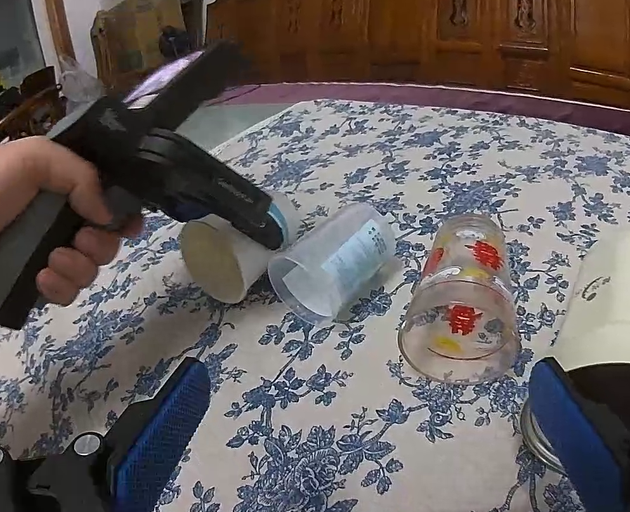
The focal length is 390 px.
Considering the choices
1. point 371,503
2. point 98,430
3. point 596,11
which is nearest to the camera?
point 371,503

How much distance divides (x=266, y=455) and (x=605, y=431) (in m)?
0.181

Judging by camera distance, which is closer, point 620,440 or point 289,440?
point 620,440

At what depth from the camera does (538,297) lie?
9.78 inches

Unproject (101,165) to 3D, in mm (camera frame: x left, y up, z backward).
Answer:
(114, 46, -180)

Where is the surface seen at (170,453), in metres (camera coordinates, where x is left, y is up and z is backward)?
(0.039, -0.051, -0.087)

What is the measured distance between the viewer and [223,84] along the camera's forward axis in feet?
0.728

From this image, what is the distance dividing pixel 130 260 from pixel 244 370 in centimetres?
22.3

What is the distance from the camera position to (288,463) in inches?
7.67

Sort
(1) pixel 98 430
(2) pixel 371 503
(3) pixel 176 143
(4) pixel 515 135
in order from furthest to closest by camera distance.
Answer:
1. (4) pixel 515 135
2. (1) pixel 98 430
3. (3) pixel 176 143
4. (2) pixel 371 503

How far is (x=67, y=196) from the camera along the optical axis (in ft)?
0.583

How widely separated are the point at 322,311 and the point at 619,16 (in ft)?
4.026

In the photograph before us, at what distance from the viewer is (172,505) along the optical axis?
0.590 feet

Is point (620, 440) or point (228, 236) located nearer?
point (620, 440)

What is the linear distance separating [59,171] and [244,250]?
0.136 meters

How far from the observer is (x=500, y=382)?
205 mm

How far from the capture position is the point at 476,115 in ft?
1.820

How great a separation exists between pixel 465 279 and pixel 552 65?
1.130 m

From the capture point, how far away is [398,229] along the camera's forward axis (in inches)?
13.69

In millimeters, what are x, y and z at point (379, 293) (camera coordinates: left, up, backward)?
(-48, -28, -287)

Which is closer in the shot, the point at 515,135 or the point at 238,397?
the point at 238,397

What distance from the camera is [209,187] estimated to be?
0.681 ft

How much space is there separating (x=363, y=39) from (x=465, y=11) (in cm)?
40.1
